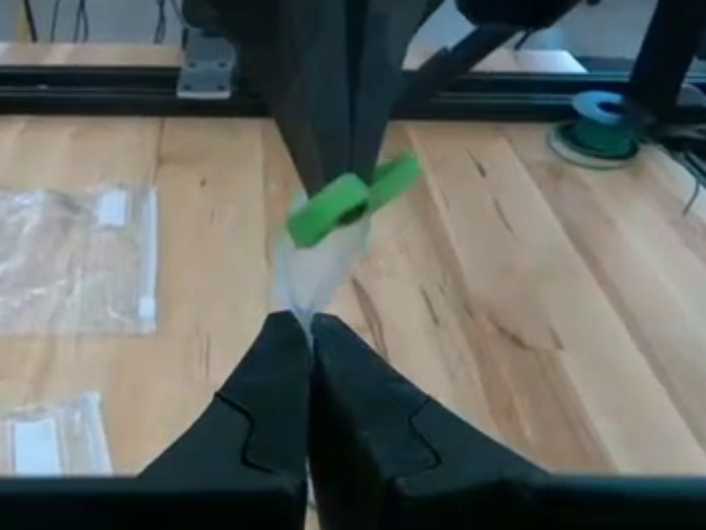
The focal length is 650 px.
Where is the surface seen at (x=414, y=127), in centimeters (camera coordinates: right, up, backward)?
(5.4, 12.8, -61.5)

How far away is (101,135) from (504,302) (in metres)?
0.365

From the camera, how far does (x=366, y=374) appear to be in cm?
8.3

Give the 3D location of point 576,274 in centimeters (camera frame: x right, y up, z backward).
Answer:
(14.8, -0.5, -47.1)

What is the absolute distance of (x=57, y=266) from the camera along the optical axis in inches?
16.24

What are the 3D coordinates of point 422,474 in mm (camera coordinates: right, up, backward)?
(6, -19, -60)

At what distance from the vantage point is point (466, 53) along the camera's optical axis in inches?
24.15

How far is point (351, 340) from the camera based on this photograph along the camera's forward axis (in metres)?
0.095

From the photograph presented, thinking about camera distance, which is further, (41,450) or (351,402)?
(41,450)

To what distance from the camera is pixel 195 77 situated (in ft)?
1.986

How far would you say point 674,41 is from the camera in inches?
23.94

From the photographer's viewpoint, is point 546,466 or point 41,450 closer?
point 41,450

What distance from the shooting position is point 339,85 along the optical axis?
6.21 inches

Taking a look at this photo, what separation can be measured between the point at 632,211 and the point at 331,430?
508 mm

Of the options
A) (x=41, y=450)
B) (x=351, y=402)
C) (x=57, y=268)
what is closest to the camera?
(x=351, y=402)

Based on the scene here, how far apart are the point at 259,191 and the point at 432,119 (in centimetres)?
20.8

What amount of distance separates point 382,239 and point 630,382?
0.176 meters

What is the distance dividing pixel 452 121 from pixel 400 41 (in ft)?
1.573

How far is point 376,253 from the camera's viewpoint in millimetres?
462

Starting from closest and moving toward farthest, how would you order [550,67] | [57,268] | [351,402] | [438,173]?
[351,402] → [57,268] → [438,173] → [550,67]

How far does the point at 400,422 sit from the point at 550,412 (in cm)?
32.4

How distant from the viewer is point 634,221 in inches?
20.77
